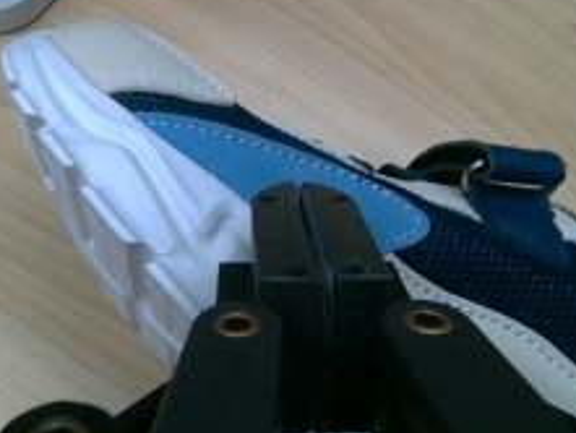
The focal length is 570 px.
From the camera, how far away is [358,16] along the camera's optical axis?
0.247 metres

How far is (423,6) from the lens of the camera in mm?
255

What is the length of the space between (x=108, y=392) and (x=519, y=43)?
8.80 inches

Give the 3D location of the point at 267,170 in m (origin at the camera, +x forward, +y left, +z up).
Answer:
(0.124, 0.005, 0.010)

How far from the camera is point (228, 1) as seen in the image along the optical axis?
0.238m

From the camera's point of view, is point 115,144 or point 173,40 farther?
point 173,40

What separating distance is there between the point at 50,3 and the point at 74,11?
0.40 inches

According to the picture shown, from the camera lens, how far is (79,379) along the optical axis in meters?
0.181

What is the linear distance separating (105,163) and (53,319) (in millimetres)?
98

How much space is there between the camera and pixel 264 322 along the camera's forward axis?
0.233 ft

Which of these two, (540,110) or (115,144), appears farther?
(540,110)

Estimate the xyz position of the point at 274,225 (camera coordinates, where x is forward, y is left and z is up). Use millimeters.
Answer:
(92, 2, -1)

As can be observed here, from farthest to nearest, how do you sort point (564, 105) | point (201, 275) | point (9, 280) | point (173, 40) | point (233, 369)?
1. point (564, 105)
2. point (173, 40)
3. point (9, 280)
4. point (201, 275)
5. point (233, 369)

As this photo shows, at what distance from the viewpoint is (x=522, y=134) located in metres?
0.242

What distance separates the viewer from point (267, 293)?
77 mm

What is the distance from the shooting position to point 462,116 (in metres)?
0.239

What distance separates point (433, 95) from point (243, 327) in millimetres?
192
